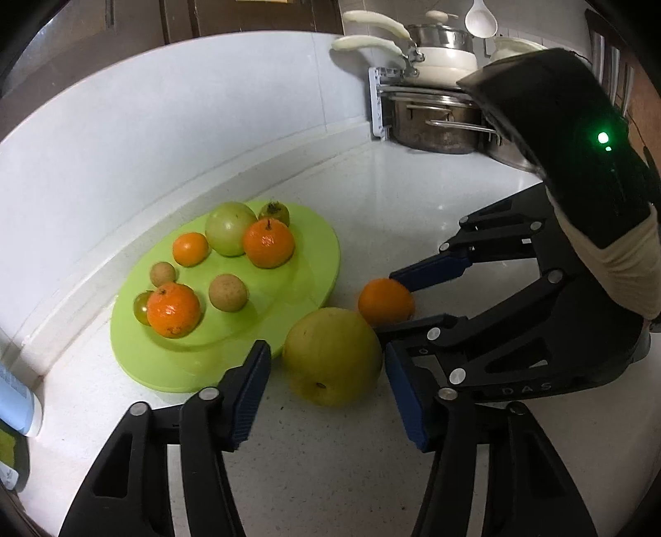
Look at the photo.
[INFO] the spot at pixel [141, 139] z-depth: 19 cm.
[INFO] big yellow-green fruit position in the image: [332, 356]
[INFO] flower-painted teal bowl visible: N.
